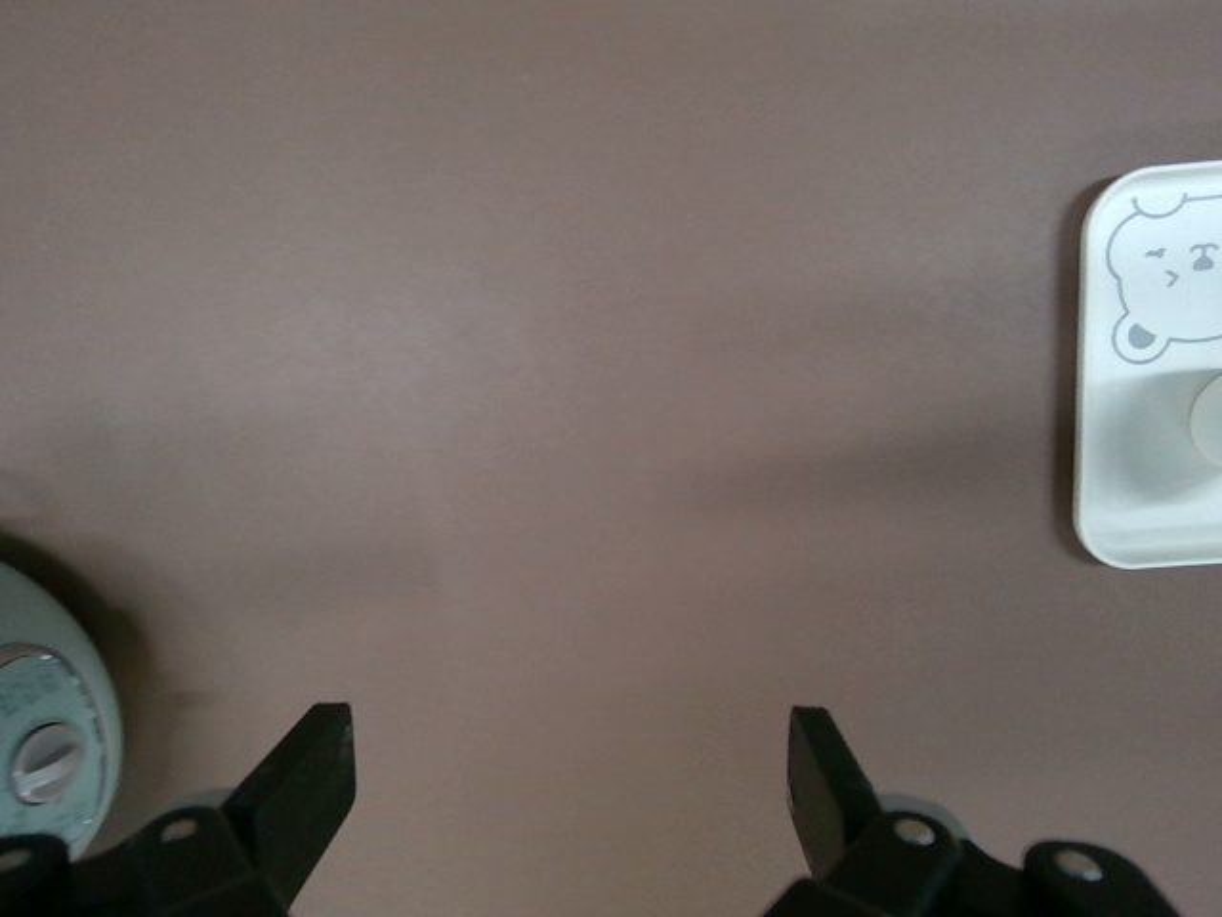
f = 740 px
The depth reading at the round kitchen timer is forty centimetres.
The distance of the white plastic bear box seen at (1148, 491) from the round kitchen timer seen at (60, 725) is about sixty-three centimetres.
